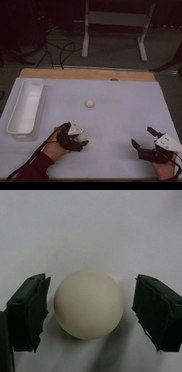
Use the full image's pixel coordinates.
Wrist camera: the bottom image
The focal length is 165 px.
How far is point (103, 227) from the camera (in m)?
0.151
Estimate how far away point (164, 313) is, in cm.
7.0
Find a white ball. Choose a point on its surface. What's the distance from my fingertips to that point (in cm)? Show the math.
Where the fingertips would meet: at (90, 290), depth ≈ 11.2 cm
White ball: at (89, 304), depth ≈ 7.8 cm
Forward = object depth − fingertip depth = 7.8 − 11.2 = -3.4 cm
Right of the fingertips ≈ -0.4 cm
Down from the fingertips ≈ 0.5 cm
Straight-line distance = √(forward² + right² + down²) = √((-3.4)² + (-0.4)² + 0.5²) = 3.5 cm
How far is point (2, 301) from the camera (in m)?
0.118
